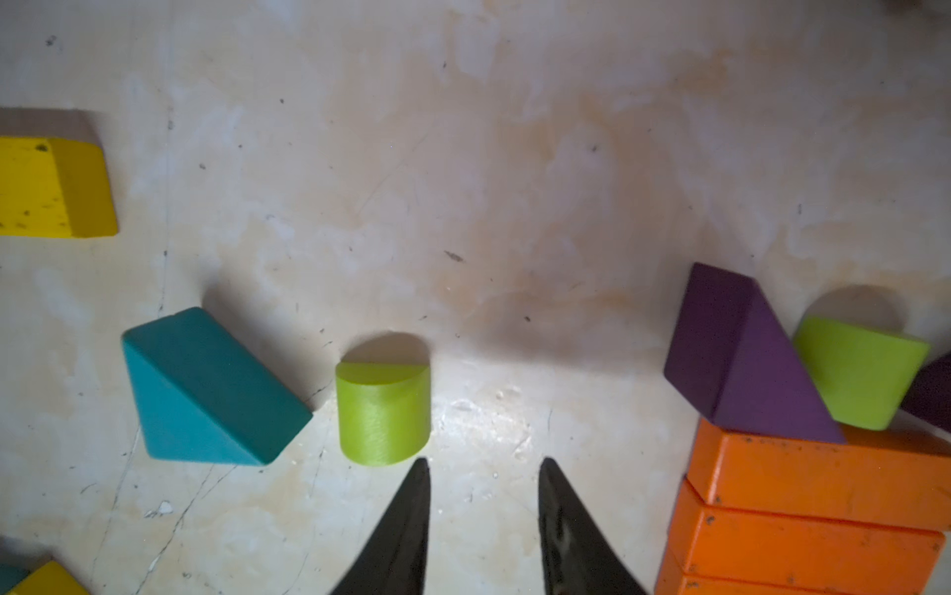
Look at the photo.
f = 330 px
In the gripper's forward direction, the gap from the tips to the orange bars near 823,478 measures 1.7 cm.
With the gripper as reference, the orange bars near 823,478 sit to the right.
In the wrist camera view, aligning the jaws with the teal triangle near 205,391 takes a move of 9.1 cm left and 1.1 cm up.
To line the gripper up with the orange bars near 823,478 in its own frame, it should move 12.3 cm right and 2.0 cm down.
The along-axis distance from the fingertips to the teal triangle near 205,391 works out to 2.3 cm.
